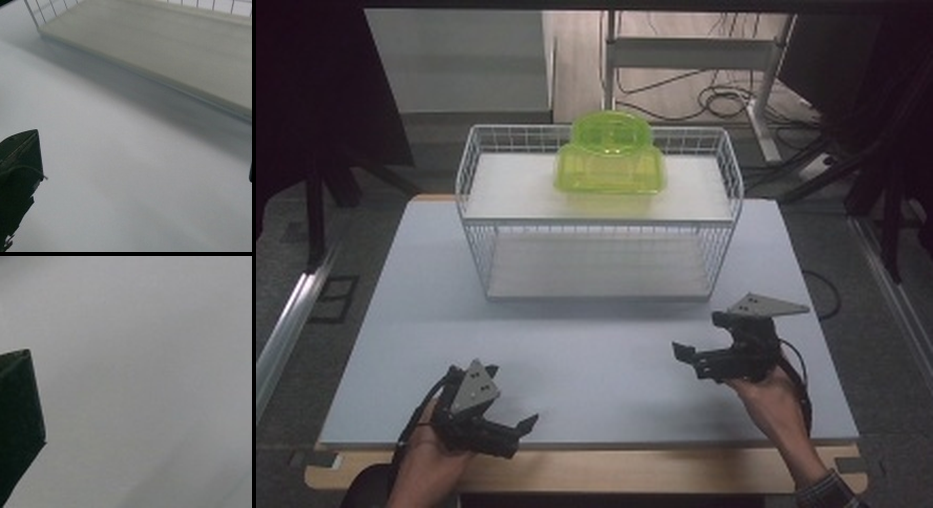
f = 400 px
The scene depth at the surface at (181,481) is 137 millimeters.
Of the surface at (90,265) and the surface at (68,437), the one farther from the camera is the surface at (90,265).
Of the two, the surface at (84,498) and the surface at (125,319), the one nearest the camera is the surface at (84,498).
